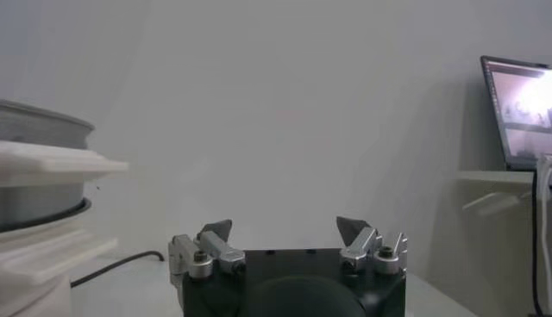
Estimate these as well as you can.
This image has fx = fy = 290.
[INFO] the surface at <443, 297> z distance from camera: 48.1 centimeters
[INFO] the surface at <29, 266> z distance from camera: 15.3 centimeters
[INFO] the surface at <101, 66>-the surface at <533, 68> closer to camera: the surface at <101, 66>
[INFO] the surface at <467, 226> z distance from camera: 63.0 centimeters
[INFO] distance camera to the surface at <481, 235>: 63.2 centimeters
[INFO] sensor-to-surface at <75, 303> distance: 36.6 centimeters
